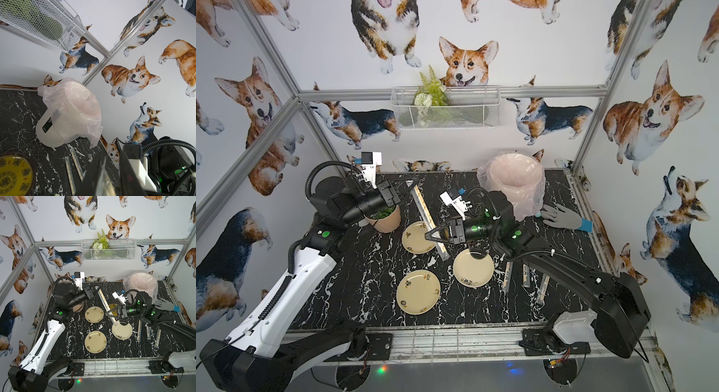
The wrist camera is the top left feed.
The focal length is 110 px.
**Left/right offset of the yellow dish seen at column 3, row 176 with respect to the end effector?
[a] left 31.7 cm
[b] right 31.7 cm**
[a] left 31.7 cm

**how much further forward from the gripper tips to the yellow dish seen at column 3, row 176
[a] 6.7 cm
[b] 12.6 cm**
[b] 12.6 cm

